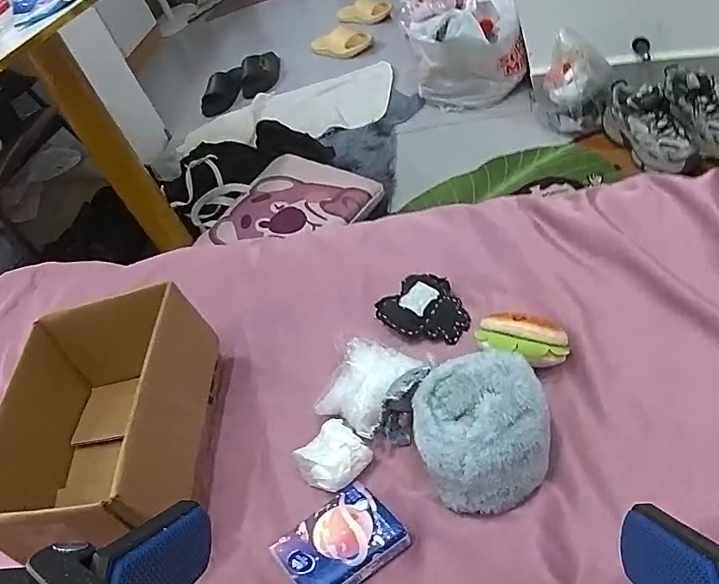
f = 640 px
The spot at <581, 76> appears at a camera distance of 117.1 cm.
The estimated depth of the white wad @ <336, 454> from the camera is 38.4 cm.
The range offset of the black pouch @ <423, 311> beyond the burger plush @ <522, 338> is 6.9 cm.
The estimated depth of the blue tissue pack @ <342, 547> from the camera is 34.2 cm.
The camera sees the spot at <168, 157> at a depth of 177.5 cm.
Of the open cardboard box @ <104, 422> and the spot at <428, 412>, the one with the larger depth is the open cardboard box @ <104, 422>.
In camera coordinates, the grey fluffy roll @ <482, 444> has a depth of 31.7 cm.
A straight line from the burger plush @ <522, 338> to the open cardboard box @ <104, 422> would be 35.4 cm long.
